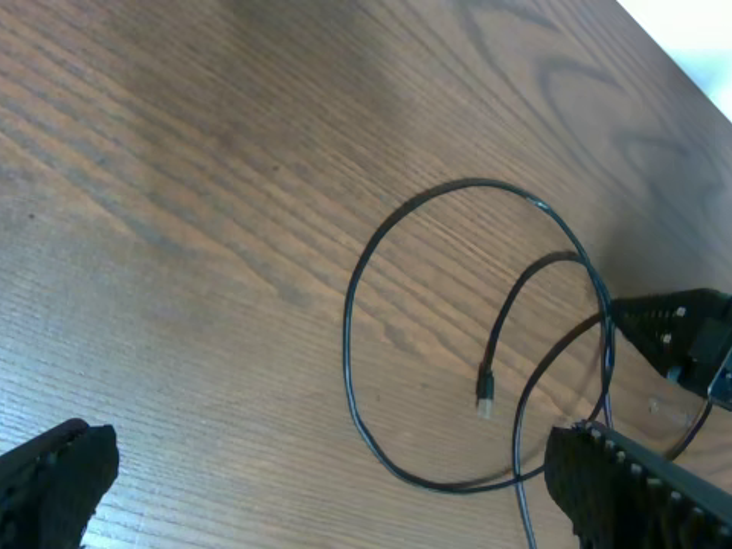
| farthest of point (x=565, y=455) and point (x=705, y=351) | Point (x=705, y=351). |
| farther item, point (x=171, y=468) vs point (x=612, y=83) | Point (x=612, y=83). |
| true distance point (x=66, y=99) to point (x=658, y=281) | 50.3 centimetres. |
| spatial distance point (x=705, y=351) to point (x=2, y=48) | 42.9 centimetres. |
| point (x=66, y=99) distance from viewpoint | 23.8 centimetres. |
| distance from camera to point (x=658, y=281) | 48.6 centimetres. |
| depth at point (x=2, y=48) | 22.4 centimetres. |
